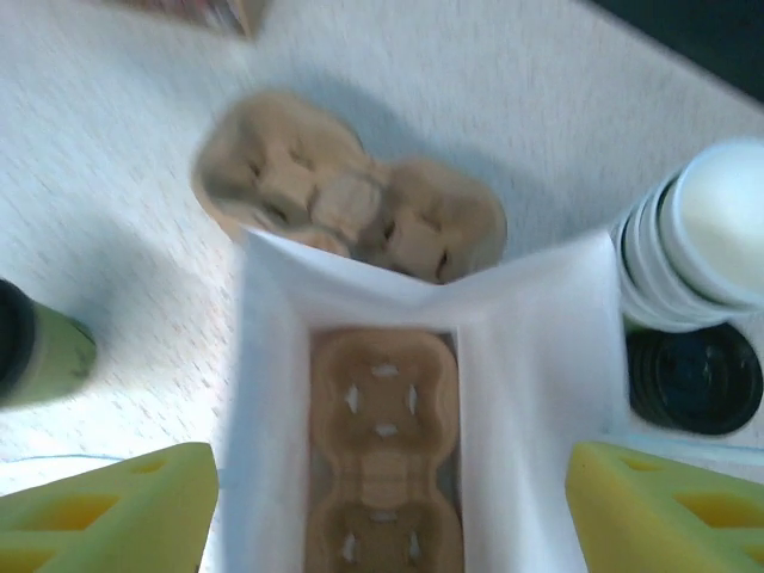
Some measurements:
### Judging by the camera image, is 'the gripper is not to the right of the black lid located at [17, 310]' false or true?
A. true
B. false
B.

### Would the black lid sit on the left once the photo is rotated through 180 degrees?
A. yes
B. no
B.

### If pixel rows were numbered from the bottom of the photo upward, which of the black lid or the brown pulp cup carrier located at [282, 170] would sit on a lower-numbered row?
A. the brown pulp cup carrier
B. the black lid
B.

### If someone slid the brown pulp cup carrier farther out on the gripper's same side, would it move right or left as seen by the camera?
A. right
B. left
B.

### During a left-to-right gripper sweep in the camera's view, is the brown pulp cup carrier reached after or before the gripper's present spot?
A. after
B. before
B.

